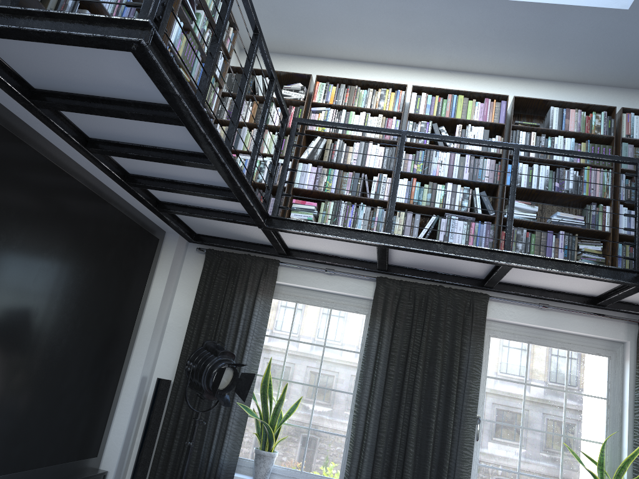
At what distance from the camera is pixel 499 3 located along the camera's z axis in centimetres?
440

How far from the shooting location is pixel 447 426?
425 cm

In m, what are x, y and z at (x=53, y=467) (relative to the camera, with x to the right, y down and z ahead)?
(-1.77, 1.67, 3.68)

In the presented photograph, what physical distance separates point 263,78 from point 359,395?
9.90 feet

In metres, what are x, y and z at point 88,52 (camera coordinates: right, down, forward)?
(-0.95, -0.68, 2.27)

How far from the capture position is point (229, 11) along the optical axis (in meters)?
2.78

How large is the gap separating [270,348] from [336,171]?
1.67 m

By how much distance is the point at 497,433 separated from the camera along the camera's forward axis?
446 centimetres

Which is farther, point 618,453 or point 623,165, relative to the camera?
point 623,165

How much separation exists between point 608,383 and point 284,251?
9.36 feet

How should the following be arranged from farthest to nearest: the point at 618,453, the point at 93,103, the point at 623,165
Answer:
1. the point at 623,165
2. the point at 618,453
3. the point at 93,103

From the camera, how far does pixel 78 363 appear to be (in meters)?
3.80

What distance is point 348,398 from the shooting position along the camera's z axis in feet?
15.3

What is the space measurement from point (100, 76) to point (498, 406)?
3864mm

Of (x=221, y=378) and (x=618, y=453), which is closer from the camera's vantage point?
(x=221, y=378)

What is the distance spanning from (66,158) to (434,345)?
3.05 meters

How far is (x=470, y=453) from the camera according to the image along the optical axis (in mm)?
4240

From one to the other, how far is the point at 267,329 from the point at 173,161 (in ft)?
7.38

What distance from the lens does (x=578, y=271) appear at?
375cm

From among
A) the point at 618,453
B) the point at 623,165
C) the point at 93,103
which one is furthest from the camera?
the point at 623,165

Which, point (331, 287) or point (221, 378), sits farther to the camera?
point (331, 287)

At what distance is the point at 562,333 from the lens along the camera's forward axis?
4.63m

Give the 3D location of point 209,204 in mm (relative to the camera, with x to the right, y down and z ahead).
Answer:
(-812, -92, 4079)
